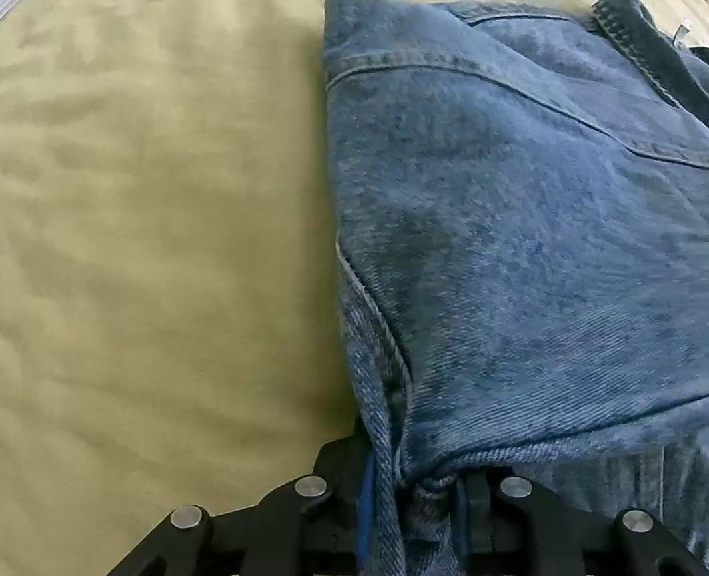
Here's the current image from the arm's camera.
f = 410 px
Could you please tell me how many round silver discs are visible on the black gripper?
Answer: Four
Is the surface at x=526, y=460 less than 5 centimetres away from where the picture was taken? (Y/N)
Answer: N
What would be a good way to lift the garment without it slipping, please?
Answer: Pinch a thick fold firmly
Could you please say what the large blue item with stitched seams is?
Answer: It is a piece of denim clothing.
If I drew a straight line from the spot at x=106, y=253 to the blue denim jacket at x=573, y=226, how long would it be?
Answer: 17.7 centimetres
